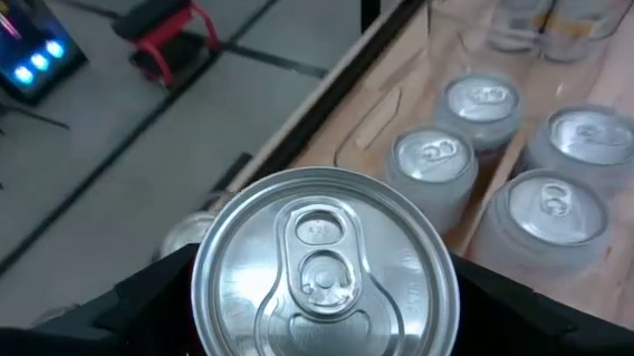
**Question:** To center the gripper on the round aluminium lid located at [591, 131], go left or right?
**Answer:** Right

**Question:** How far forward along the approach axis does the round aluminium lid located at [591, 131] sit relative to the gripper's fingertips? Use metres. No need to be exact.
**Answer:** 0.15 m

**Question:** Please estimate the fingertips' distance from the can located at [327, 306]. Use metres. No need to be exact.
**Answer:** 0.03 m

